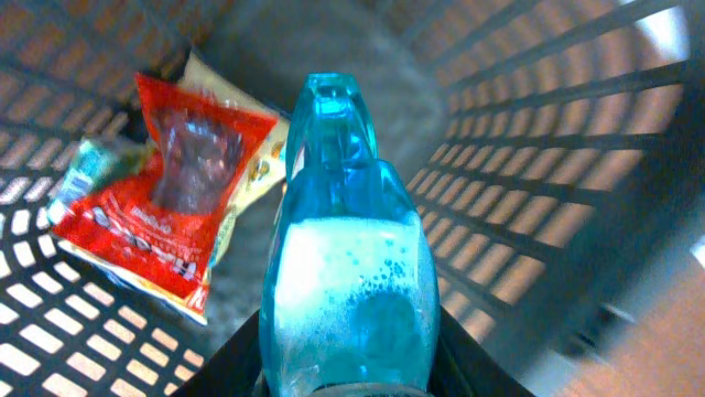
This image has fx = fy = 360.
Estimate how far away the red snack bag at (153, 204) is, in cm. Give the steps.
Real size ≈ 14.9 cm
Edges: (127, 282), (192, 95)
Size in the image = √((192 - 127)² + (282 - 95)²) = 198 px
Depth = focal length · real size / size in the image = 360 · 14.9 / 198 = 27.1 cm
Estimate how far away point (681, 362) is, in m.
0.51
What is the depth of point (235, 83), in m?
0.33
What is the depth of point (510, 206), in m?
0.22
